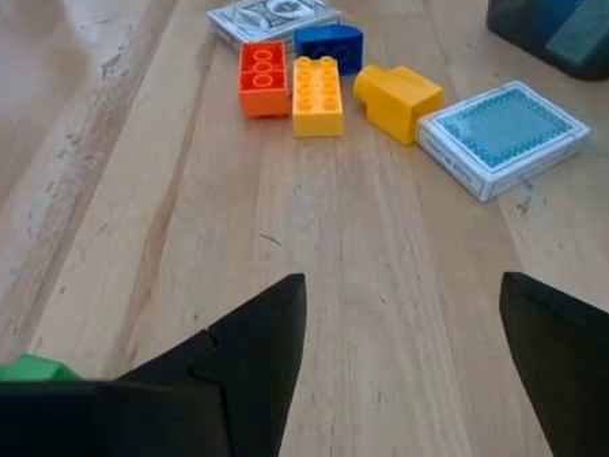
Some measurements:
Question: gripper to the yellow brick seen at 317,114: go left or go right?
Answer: Measured against the claw, the yellow brick seen at 317,114 lies left.

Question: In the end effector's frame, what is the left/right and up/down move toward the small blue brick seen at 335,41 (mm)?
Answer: The in-plane displacement from the gripper axis to the small blue brick seen at 335,41 amounts to 29 mm to the left and 61 mm up.

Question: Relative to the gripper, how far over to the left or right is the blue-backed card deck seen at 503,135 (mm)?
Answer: Lining my fingers up with the blue-backed card deck seen at 503,135 takes a sideways move of 78 mm to the right.

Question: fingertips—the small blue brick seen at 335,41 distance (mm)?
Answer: The straight-line distance between the gripper tips and the small blue brick seen at 335,41 is 258 mm.

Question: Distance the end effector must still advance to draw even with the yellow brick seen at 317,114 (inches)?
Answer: Looking down the gripper's axis, the fingertips are behind the yellow brick seen at 317,114 by 7.4 in.

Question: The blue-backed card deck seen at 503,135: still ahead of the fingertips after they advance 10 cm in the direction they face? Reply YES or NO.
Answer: YES

